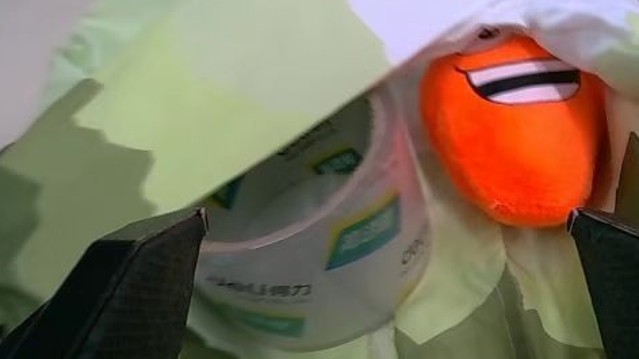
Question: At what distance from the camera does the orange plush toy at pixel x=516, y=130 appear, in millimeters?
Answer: 141mm

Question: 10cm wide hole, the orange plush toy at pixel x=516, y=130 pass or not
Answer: yep

